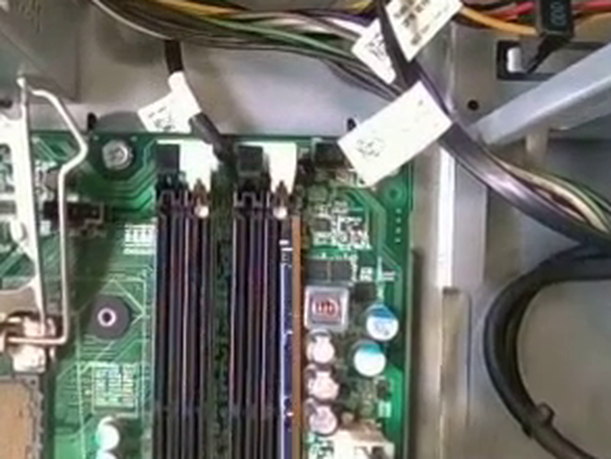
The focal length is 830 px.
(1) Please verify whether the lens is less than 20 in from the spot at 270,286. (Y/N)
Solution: Y
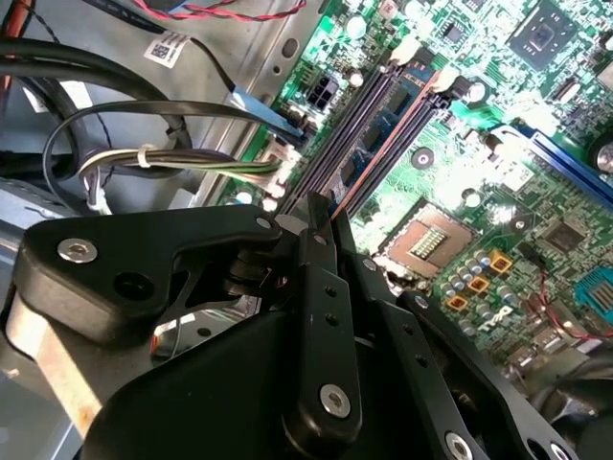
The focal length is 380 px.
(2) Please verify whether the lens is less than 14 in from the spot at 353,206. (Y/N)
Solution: Y
